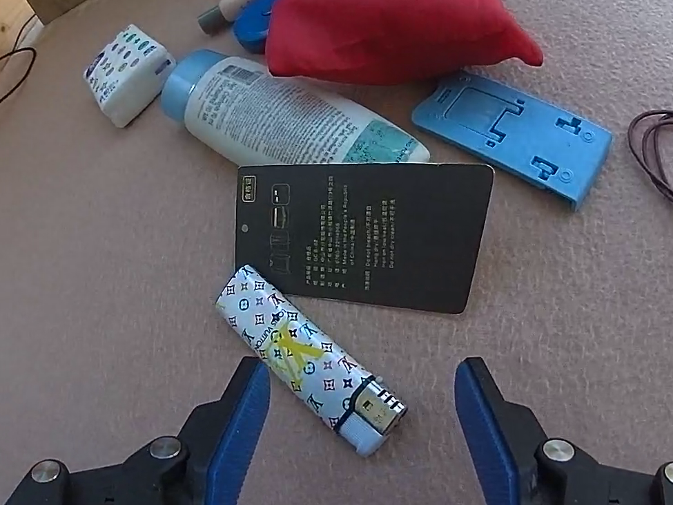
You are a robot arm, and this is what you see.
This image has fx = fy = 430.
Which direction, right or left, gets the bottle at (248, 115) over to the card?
right

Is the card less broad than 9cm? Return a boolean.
true

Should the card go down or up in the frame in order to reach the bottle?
up

